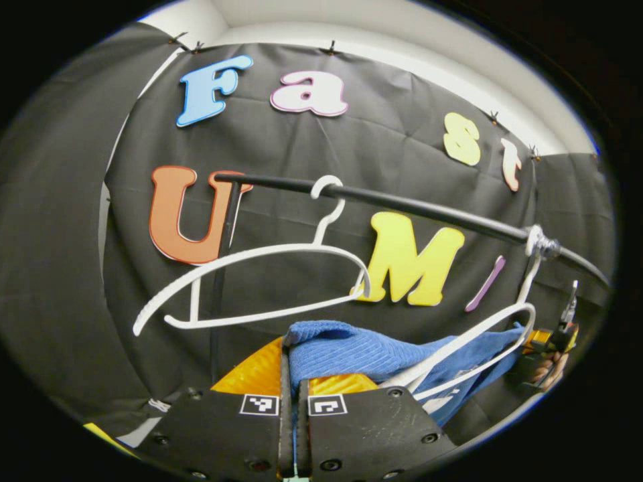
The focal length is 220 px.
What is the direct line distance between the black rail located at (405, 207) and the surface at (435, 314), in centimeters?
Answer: 59.0 cm
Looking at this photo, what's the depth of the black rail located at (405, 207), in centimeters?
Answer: 19.5 cm
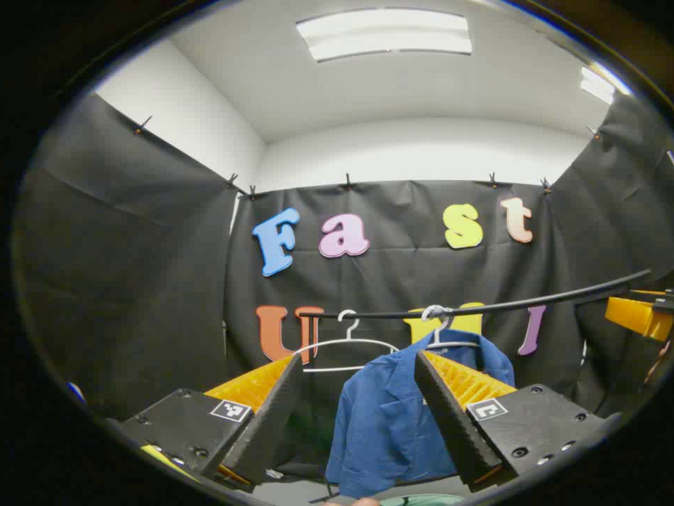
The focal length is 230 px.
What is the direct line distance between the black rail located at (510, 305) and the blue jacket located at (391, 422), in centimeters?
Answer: 33.9 cm
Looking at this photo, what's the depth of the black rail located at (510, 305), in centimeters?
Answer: 29.8 cm
